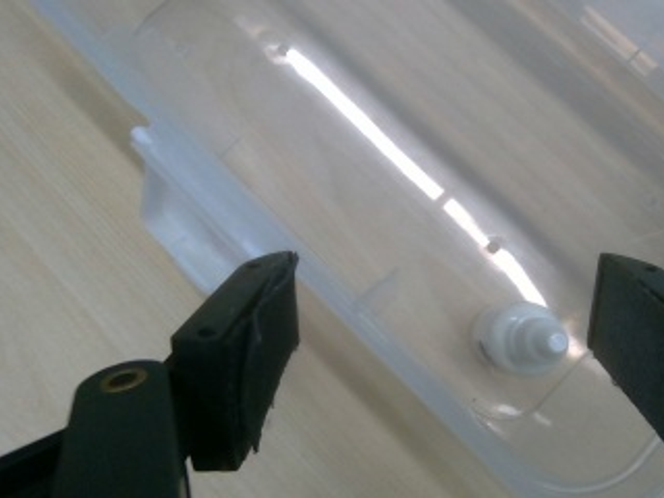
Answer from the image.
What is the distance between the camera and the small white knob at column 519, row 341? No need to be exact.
Around 24 centimetres.
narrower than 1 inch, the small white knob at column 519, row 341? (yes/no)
no
